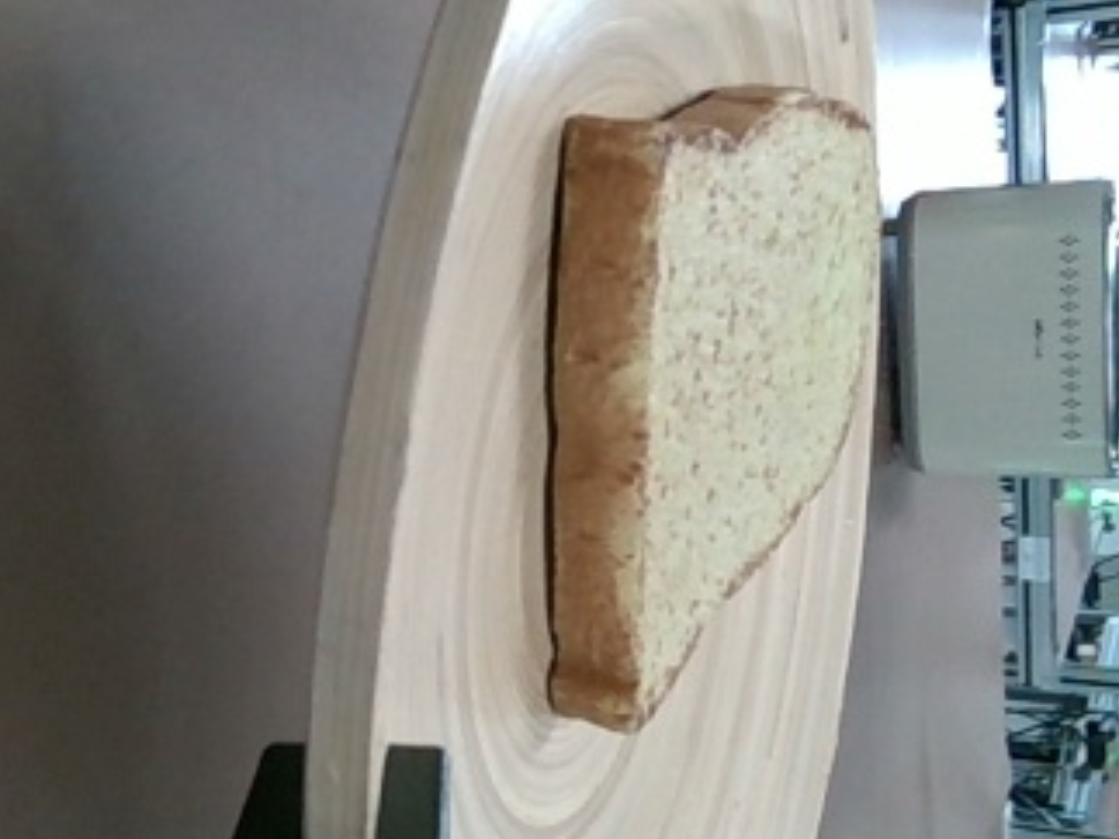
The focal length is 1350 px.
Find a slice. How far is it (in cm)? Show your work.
Pixel: (705, 393)
Endpoints: (708, 623), (716, 89)
Span in pixels = √((716 − 708)² + (623 − 89)²) = 534 px
True span ≈ 10.8 cm
Depth = focal length × true span / span in pixels = 1350 × 10.8 / 534 = 27.3 cm
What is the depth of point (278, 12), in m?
0.406
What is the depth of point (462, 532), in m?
0.213
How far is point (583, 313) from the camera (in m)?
0.234
